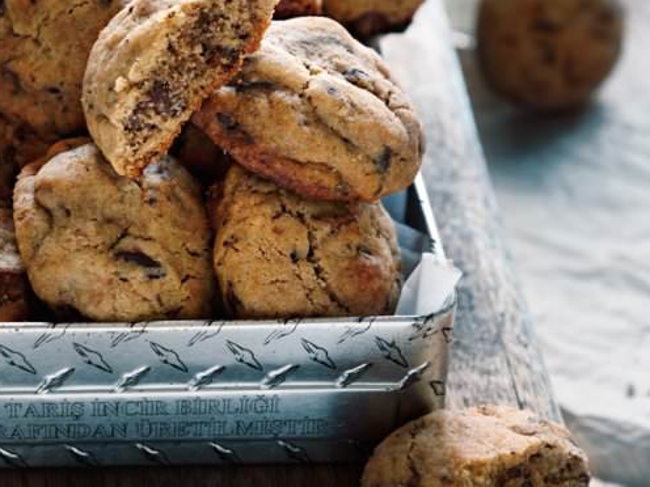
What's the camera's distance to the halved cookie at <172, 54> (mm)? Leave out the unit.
458

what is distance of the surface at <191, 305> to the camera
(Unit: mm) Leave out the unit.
464

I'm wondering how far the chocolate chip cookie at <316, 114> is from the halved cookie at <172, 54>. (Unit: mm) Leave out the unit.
38

